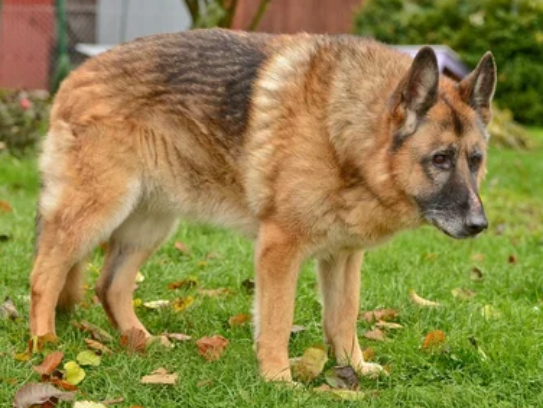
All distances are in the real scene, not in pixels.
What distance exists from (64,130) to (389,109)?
5.64ft

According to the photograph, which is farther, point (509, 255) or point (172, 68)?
point (509, 255)

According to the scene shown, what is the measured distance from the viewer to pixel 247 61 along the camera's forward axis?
17.0 ft

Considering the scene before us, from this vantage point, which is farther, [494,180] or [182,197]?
[494,180]

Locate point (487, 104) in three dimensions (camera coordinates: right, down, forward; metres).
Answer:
(1.08, -0.50, 4.93)

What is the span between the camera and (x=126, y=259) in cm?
560

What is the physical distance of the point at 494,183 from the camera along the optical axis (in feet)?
37.9

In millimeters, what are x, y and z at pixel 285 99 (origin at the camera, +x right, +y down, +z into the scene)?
(69, -528, 5002)

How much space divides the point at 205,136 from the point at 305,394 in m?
1.48

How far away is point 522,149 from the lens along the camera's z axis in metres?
15.7

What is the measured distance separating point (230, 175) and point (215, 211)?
230 mm

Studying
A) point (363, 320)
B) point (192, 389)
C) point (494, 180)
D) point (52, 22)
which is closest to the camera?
point (192, 389)

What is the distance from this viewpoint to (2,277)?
20.8ft

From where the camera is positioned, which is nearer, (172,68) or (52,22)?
(172,68)

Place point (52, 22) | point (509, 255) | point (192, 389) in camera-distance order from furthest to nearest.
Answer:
point (52, 22), point (509, 255), point (192, 389)

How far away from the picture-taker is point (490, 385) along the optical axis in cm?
472

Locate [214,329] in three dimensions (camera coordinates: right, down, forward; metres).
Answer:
(-0.32, 0.70, 5.60)

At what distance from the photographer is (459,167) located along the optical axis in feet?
15.3

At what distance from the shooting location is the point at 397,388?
468 centimetres

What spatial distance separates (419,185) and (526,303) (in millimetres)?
1758

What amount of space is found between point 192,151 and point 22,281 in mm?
1747

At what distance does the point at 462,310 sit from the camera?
5.75 metres

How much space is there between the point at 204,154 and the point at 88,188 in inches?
24.4
